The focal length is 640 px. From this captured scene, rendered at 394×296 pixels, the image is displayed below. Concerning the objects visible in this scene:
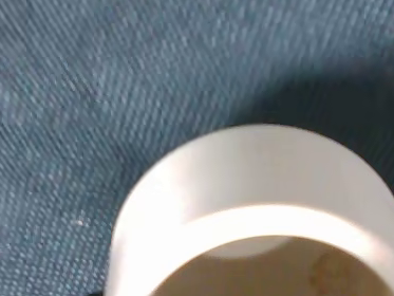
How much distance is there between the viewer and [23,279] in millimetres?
168

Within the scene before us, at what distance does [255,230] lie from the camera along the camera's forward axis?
8.0cm

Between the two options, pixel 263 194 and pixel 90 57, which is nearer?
pixel 263 194

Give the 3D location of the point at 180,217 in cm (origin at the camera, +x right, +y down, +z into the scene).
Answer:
(-0.2, 0.9, 8.4)

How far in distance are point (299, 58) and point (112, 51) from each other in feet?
0.133

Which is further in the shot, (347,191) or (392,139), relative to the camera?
(392,139)

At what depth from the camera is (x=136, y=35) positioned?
0.456 feet

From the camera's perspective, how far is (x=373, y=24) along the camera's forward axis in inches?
5.35

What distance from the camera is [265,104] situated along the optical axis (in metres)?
0.145

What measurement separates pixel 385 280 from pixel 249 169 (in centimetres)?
2.4

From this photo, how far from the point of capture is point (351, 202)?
0.086m

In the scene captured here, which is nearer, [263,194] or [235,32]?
[263,194]

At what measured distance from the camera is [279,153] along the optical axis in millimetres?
96

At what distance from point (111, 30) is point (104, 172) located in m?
0.034

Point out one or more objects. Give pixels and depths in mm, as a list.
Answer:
- cup [261,271]: 125 mm

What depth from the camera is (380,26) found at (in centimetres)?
13.6

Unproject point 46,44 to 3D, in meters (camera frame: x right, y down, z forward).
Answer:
(-0.032, -0.022, 0.141)

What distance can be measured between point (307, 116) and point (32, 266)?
0.080 meters
